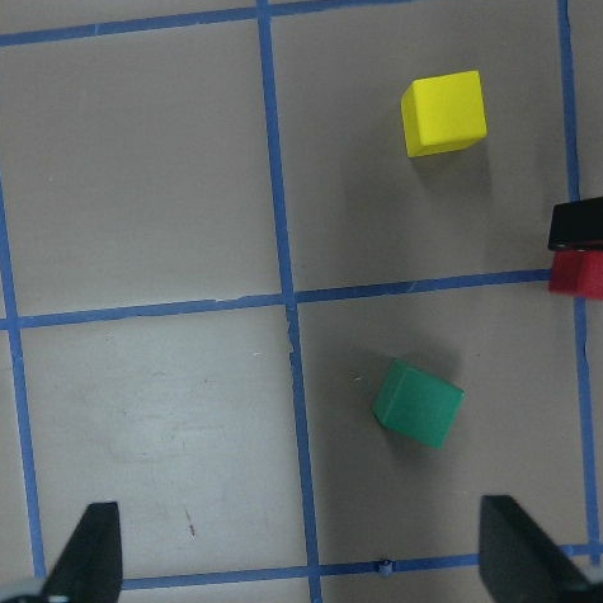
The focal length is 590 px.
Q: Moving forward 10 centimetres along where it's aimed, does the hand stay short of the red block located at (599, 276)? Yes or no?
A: Yes.
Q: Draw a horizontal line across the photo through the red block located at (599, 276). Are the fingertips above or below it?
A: Below.
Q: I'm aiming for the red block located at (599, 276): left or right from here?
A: Right.
